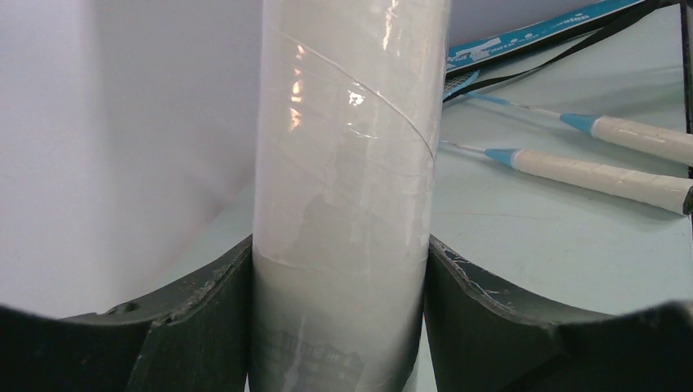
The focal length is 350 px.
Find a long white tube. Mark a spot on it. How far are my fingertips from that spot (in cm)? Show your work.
Where the fingertips would meet: pixel (343, 238), depth ~ 14.9 cm
Long white tube: pixel (355, 51), depth ~ 8.8 cm
Ahead = object depth - fingertip depth = 8.8 - 14.9 = -6.1 cm
Right of the fingertips ~ 0.4 cm
Down from the fingertips ~ -5.5 cm
Straight-line distance = sqrt(ahead**2 + right**2 + down**2) = sqrt((-6.1)**2 + 0.4**2 + (-5.5)**2) = 8.2 cm
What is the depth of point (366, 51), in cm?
8.9
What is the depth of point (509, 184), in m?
0.41
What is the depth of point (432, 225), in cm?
41.5
